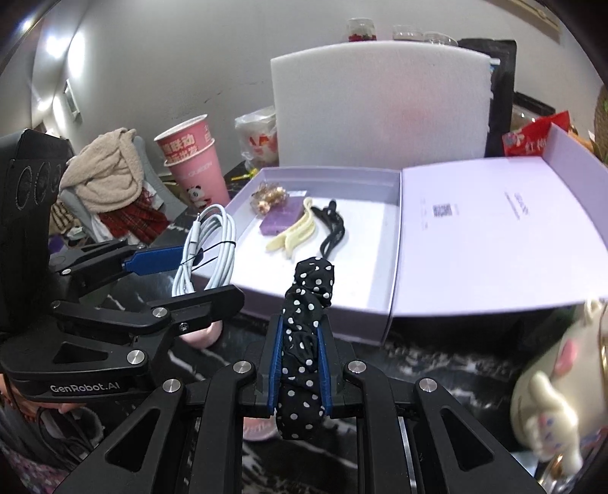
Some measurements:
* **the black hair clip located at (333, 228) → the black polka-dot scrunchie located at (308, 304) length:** 7 inches.
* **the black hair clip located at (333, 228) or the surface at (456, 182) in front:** The surface at (456, 182).
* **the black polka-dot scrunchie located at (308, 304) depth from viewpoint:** 4 inches.
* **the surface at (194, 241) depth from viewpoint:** 6 inches.
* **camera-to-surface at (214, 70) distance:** 20 inches.
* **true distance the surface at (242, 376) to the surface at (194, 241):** 4 inches.
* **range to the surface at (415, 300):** 6 inches.
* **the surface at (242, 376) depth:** 3 inches.
